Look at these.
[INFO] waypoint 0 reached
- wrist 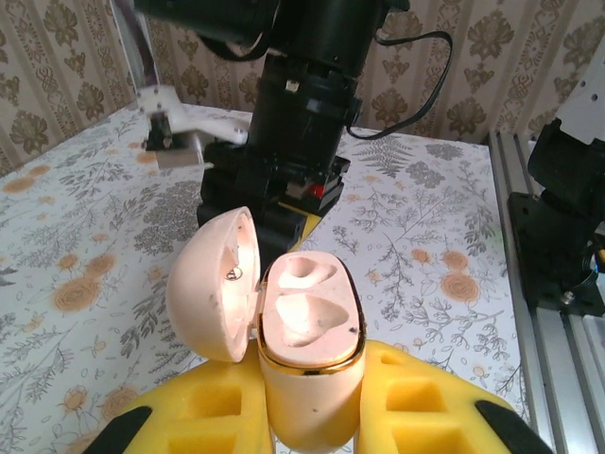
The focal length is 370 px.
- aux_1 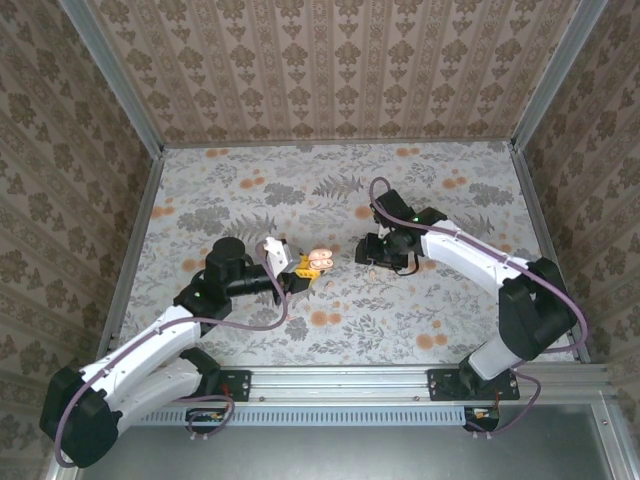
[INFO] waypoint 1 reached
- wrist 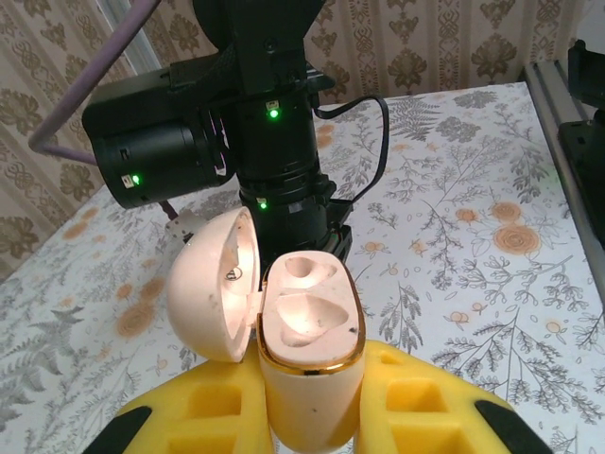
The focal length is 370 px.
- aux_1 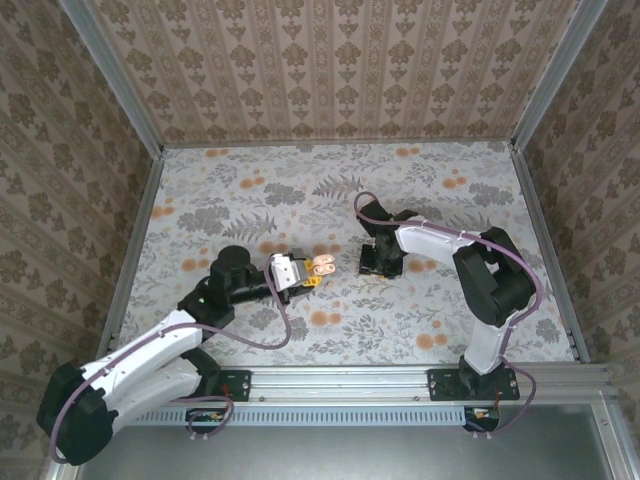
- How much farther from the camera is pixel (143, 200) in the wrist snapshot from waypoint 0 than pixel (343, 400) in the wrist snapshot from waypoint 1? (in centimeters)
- 43.7 centimetres
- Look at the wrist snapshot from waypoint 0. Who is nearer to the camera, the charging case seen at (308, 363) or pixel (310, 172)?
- The charging case seen at (308, 363)
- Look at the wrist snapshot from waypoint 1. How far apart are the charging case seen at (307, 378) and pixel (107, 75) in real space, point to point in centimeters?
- 83.4 centimetres
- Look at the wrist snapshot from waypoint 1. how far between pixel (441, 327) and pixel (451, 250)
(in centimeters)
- 8.9 centimetres
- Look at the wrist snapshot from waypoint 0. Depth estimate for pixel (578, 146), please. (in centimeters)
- 33.6 centimetres
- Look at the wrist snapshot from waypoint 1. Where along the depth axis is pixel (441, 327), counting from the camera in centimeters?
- 30.4 centimetres
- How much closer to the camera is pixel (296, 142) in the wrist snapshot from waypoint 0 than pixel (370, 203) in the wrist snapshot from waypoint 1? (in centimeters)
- 23.6 centimetres
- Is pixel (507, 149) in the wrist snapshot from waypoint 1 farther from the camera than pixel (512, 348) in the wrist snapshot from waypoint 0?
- Yes
